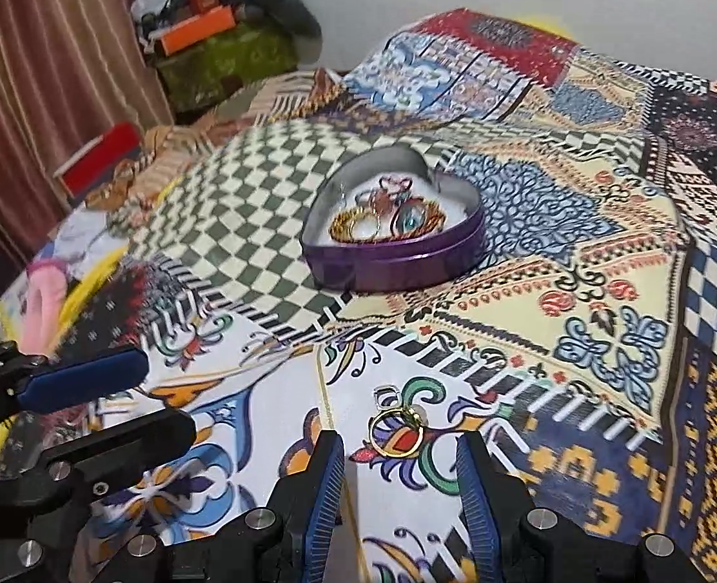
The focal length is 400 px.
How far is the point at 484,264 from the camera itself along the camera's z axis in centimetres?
21.2

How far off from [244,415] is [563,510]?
11.9cm

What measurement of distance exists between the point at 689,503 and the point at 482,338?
0.355ft

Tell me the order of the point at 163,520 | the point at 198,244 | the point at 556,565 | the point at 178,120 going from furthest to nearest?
the point at 178,120, the point at 198,244, the point at 163,520, the point at 556,565

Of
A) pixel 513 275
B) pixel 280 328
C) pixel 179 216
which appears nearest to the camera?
pixel 513 275

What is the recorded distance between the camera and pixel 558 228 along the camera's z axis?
0.217 metres

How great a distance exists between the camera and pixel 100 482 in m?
0.084

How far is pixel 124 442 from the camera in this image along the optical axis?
98mm

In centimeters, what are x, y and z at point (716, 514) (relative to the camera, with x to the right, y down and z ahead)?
(14.0, 8.2, 9.0)

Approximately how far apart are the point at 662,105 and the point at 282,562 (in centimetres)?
69.6

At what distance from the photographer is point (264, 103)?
97.5 cm

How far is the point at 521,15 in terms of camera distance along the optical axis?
100.4 centimetres

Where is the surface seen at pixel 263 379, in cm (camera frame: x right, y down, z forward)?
(-4.0, 3.6, 16.0)

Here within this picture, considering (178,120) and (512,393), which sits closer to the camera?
(512,393)

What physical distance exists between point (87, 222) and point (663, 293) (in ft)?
3.024

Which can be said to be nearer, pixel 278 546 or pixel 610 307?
pixel 278 546

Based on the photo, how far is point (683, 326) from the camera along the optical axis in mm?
145

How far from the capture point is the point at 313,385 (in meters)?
0.149

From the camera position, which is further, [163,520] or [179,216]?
[179,216]

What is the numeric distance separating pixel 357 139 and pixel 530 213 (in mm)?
154

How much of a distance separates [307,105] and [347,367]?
351mm

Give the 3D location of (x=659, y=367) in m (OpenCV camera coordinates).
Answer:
(0.129, 0.029, 0.134)

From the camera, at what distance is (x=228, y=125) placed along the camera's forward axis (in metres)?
0.966
